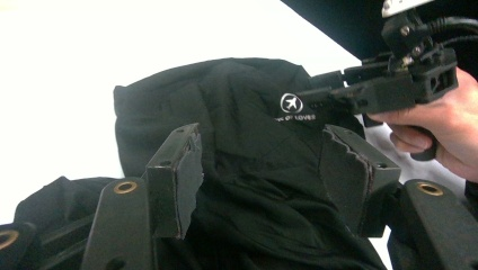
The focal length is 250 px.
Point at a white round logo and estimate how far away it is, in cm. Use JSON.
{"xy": [291, 102], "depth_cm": 26.2}
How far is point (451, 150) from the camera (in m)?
0.228
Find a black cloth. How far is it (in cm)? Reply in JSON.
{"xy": [267, 225], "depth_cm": 19.4}
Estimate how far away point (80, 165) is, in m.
0.187
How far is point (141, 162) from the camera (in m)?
0.198
